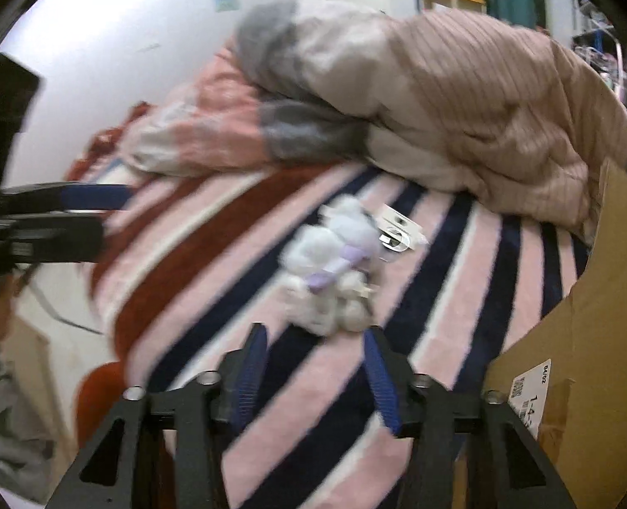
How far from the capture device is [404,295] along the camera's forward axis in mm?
212

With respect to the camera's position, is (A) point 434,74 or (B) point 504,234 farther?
(B) point 504,234

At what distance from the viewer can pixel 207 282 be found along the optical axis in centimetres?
23.7

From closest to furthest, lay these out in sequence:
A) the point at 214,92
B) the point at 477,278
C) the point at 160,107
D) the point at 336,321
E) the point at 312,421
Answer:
the point at 312,421 → the point at 336,321 → the point at 477,278 → the point at 214,92 → the point at 160,107

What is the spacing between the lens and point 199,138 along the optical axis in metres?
0.339

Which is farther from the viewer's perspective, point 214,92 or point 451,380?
point 214,92

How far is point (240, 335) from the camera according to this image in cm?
20.1

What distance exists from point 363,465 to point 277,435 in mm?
65

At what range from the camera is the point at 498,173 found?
0.256 metres

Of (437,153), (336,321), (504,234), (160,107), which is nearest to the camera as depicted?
(336,321)

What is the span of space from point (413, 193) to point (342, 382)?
24.9cm

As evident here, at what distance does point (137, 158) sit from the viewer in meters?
0.428

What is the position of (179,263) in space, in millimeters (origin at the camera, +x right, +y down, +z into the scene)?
(-147, 9, 255)

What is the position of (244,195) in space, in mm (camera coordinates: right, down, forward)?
(-91, -79, 326)

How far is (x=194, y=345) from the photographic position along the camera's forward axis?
19.5 cm

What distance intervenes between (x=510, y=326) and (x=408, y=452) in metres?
0.139

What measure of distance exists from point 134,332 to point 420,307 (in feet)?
0.908

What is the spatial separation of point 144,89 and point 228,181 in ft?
6.433

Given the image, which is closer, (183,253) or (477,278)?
(477,278)

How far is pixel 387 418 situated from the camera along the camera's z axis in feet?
0.234

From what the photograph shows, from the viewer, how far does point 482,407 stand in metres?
0.062

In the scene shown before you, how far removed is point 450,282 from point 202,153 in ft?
1.229

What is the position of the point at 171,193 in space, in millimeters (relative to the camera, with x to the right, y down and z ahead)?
(-233, -104, 369)
